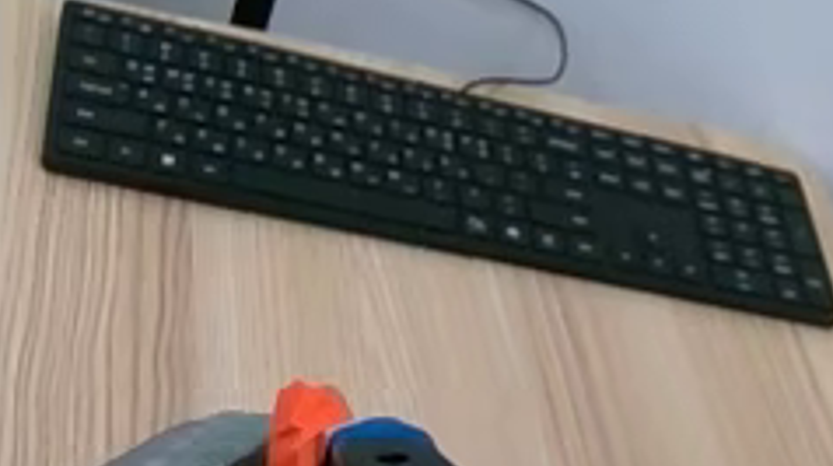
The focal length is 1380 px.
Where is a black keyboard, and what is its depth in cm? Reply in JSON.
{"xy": [173, 110], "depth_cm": 64.0}
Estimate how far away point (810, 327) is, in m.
0.720
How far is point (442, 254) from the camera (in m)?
0.660
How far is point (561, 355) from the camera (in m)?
0.639
